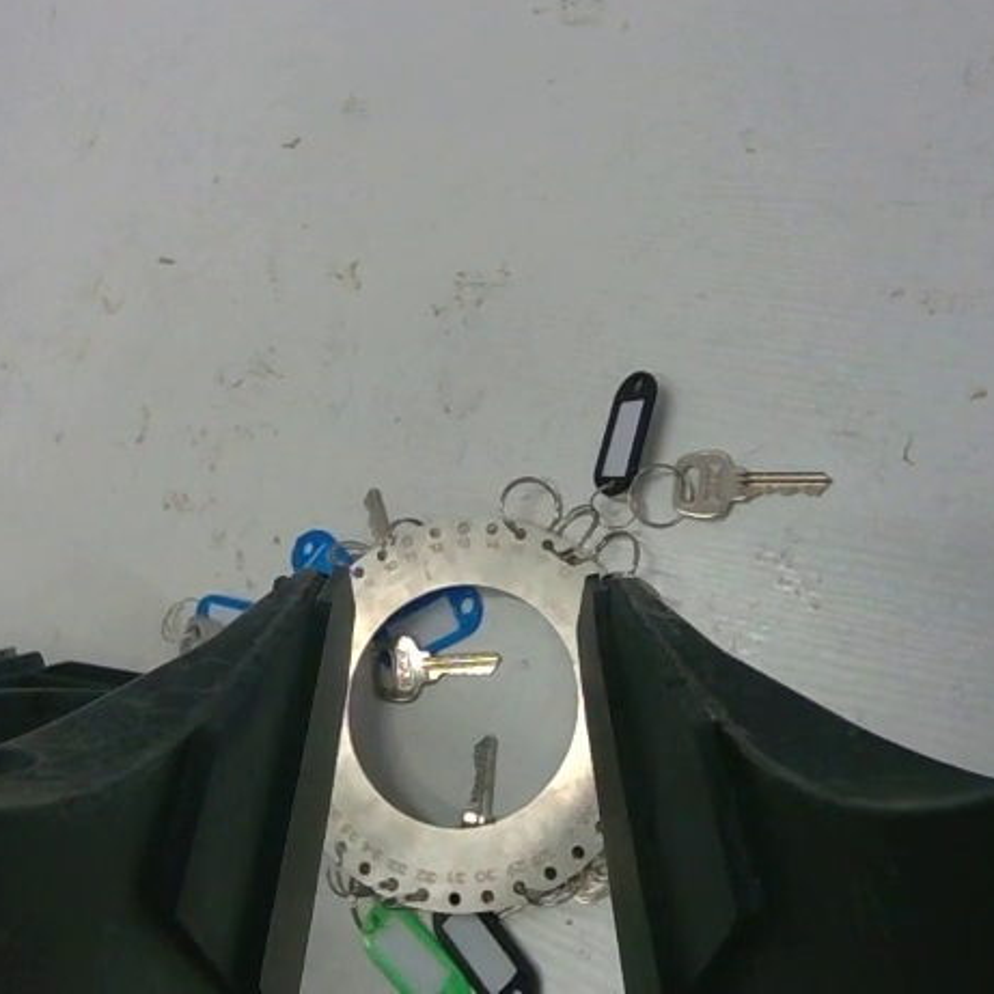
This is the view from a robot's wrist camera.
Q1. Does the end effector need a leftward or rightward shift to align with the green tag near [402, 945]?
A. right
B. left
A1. B

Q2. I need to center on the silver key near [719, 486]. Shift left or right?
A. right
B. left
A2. A

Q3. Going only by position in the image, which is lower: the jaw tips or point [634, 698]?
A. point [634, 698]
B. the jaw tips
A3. A

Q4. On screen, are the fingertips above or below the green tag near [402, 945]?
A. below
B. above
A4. B

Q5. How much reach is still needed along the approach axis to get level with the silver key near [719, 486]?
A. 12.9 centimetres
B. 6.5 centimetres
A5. A

